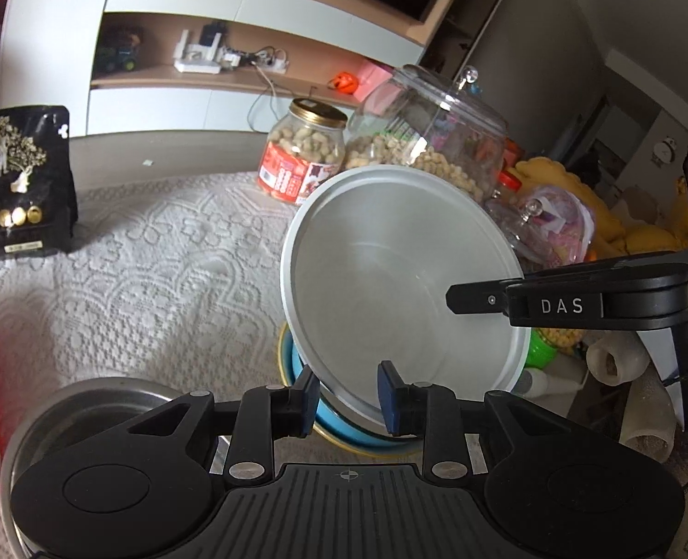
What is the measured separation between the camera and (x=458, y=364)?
6.91 inches

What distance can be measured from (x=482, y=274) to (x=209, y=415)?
167 millimetres

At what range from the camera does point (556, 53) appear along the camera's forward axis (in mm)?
2554

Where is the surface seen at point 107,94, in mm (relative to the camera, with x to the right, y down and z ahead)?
(-990, -784, 1032)

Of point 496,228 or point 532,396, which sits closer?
point 496,228

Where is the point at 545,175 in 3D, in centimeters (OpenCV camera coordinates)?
(72.2, -38.1, 104.8)

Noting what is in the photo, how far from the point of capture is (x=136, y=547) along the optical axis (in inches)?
1.36

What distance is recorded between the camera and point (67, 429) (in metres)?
0.153

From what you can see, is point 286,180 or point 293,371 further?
point 286,180

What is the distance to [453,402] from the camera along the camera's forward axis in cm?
8.9

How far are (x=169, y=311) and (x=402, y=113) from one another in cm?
41.9

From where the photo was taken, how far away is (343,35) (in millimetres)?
1442

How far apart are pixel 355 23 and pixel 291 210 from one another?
60.25 inches

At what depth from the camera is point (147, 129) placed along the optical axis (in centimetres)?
127.7

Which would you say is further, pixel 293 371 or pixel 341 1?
pixel 341 1

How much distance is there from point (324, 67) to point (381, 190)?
209.0cm

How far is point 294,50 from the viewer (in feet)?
5.478

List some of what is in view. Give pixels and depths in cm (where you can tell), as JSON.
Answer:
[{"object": "lace-covered tabletop", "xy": [163, 260]}, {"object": "steel bowl", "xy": [94, 407], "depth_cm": 17.2}, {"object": "blue dish", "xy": [347, 433], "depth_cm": 20.5}]
